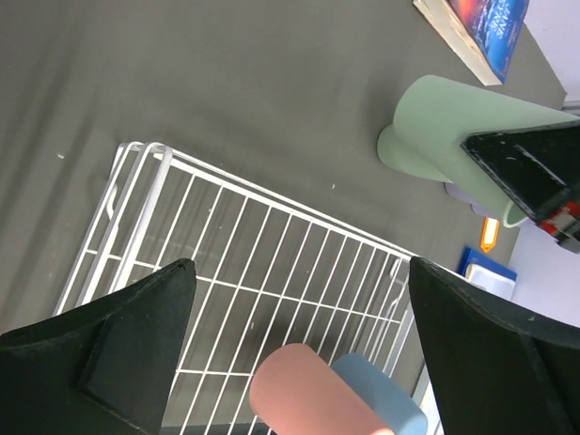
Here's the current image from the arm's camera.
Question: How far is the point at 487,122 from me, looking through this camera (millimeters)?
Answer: About 255 mm.

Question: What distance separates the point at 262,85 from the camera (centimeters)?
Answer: About 36.6 cm.

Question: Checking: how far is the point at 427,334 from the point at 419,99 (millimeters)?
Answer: About 236 mm.

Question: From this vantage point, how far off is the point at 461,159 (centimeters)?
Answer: About 26.9 cm.

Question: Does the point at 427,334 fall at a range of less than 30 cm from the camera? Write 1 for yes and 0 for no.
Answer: 1

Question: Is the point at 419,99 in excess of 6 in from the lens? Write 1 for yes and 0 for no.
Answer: 1

